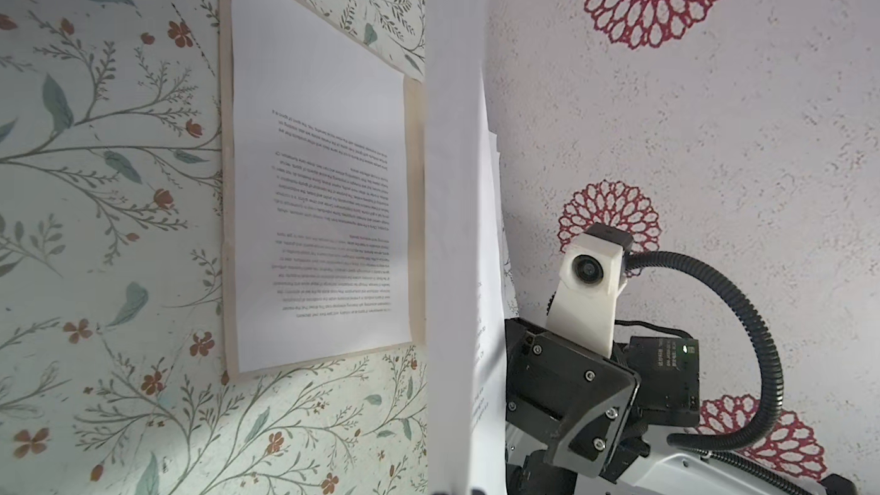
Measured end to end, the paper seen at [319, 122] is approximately 11.9 inches.
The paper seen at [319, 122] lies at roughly 15.6 inches from the camera.
